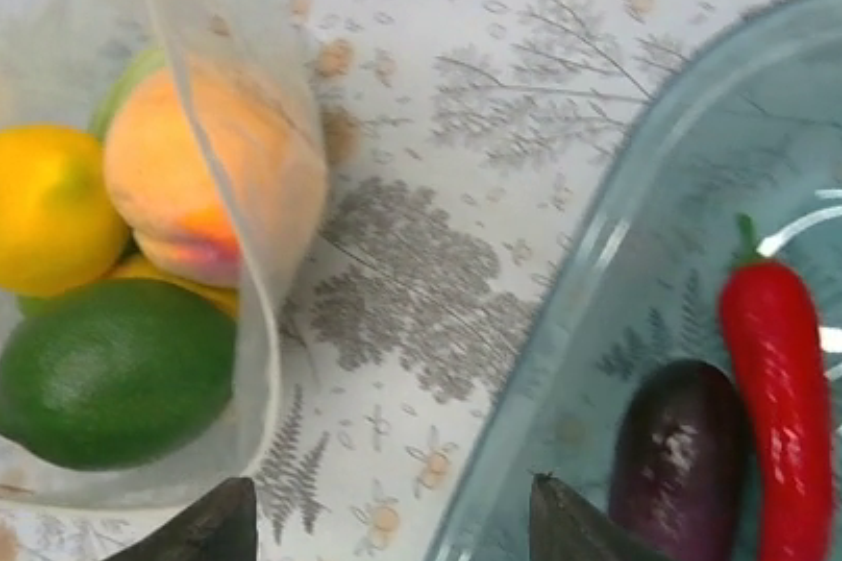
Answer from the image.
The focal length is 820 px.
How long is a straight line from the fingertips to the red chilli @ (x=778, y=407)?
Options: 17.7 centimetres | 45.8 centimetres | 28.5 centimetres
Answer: 17.7 centimetres
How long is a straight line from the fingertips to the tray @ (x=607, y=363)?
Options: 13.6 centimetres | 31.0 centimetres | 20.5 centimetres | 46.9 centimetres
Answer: 20.5 centimetres
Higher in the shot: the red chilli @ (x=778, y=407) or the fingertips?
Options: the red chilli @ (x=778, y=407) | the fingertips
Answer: the red chilli @ (x=778, y=407)
